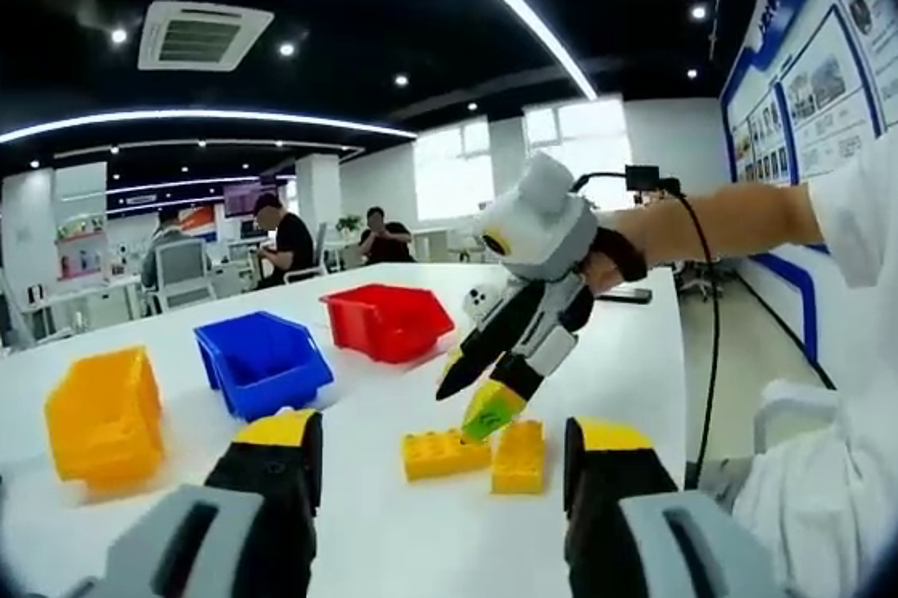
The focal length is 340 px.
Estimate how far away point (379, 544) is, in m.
0.148
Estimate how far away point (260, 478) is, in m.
0.062
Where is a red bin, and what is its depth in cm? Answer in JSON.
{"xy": [382, 324], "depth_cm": 40.7}
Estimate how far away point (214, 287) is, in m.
2.442
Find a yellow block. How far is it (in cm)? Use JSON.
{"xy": [517, 475], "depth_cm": 17.9}
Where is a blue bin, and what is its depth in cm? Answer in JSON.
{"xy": [265, 359], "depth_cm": 40.1}
